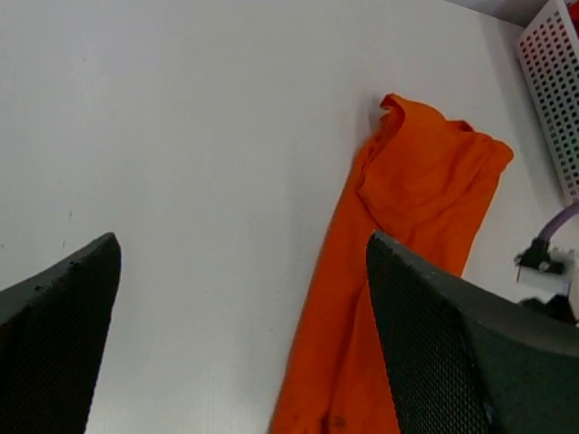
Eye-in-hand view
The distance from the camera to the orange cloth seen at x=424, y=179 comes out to 55.1 cm.
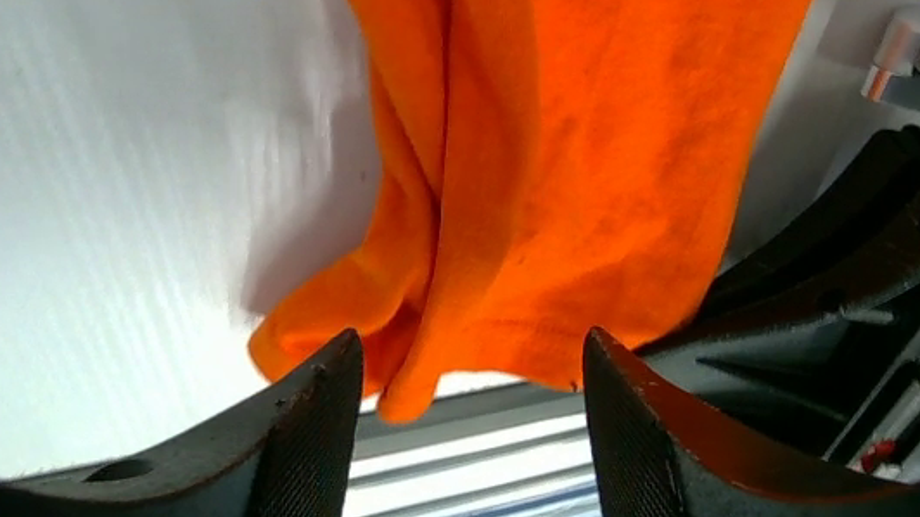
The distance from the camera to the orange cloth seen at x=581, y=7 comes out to 16.4 cm.
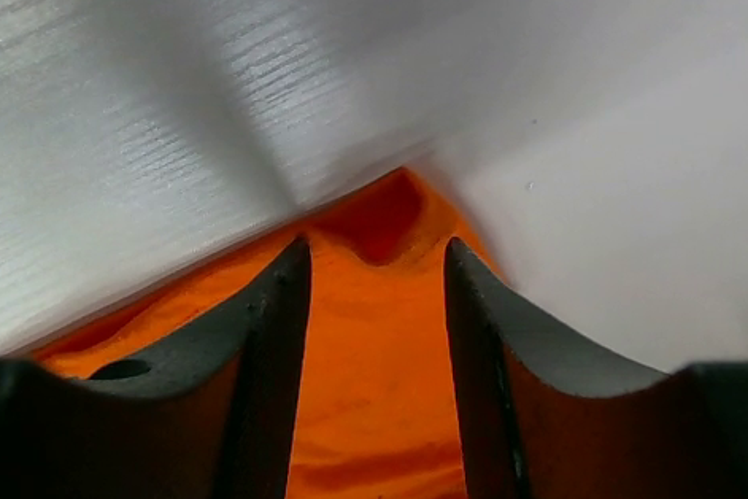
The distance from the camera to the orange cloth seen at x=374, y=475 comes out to 38.2 cm.
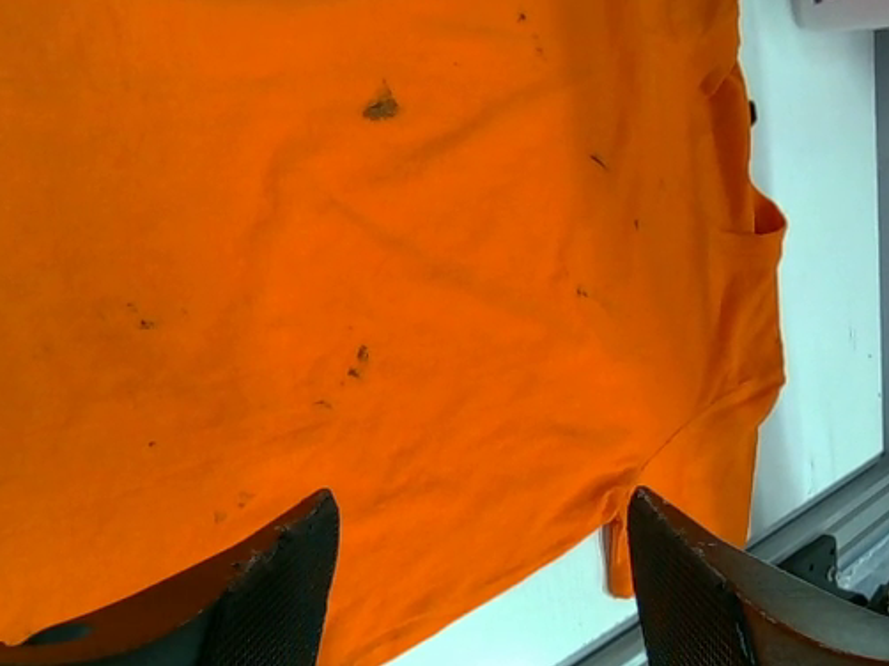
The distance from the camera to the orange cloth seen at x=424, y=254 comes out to 33.4 cm.
